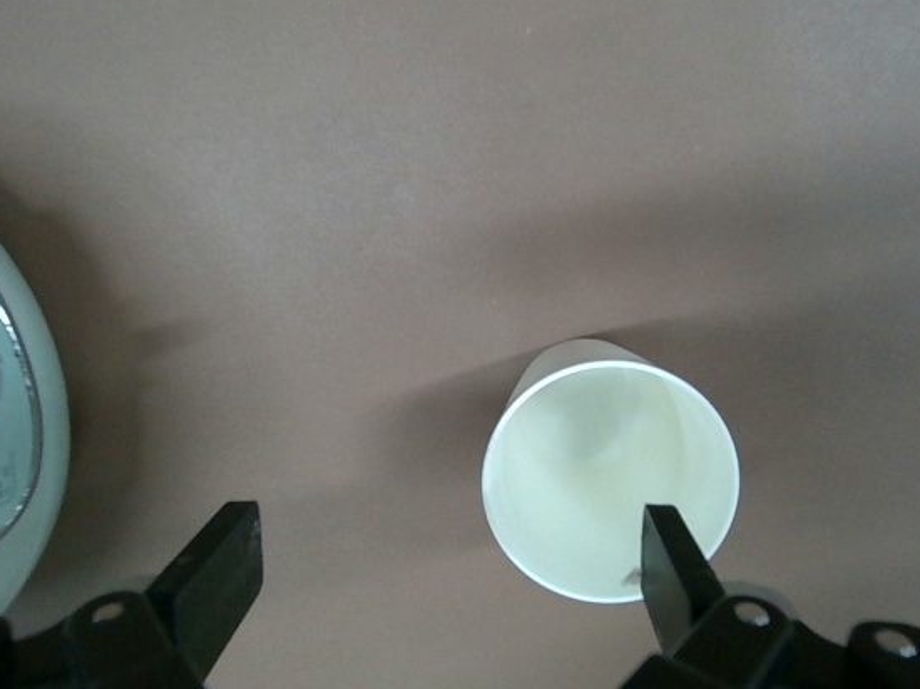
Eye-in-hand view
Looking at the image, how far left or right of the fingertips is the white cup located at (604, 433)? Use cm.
5.7 to the right
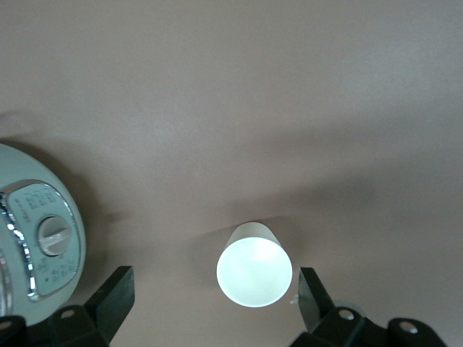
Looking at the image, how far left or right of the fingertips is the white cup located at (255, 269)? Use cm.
3.2 to the right
